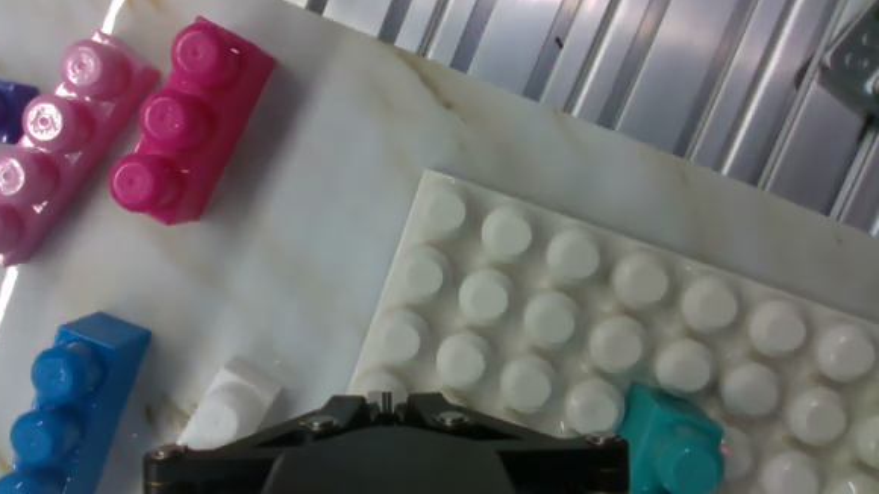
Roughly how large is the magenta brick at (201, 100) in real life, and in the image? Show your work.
Real size ≈ 9.0 cm
Edges: (146, 213), (234, 33)
Apparent size = √((234 − 146)² + (213 − 33)²) = 200 px
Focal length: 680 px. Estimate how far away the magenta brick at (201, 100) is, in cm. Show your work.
Depth = focal length × real size / apparent size = 680 × 9.0 / 200 = 30.6 cm
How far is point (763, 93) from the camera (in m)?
0.345
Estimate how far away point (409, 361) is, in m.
0.328
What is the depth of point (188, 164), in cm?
31.8
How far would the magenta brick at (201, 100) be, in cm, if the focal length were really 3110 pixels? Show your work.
Depth = focal length × real size / apparent size = 3110 × 9.0 / 200 = 139.9 cm
